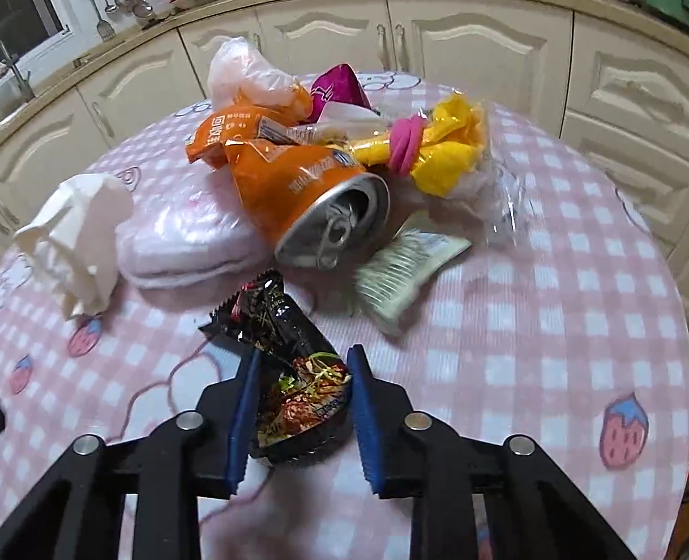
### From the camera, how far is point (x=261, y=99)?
The depth is 146 mm.

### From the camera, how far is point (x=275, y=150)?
The depth is 116 mm.

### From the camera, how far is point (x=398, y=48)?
The depth is 672 mm.

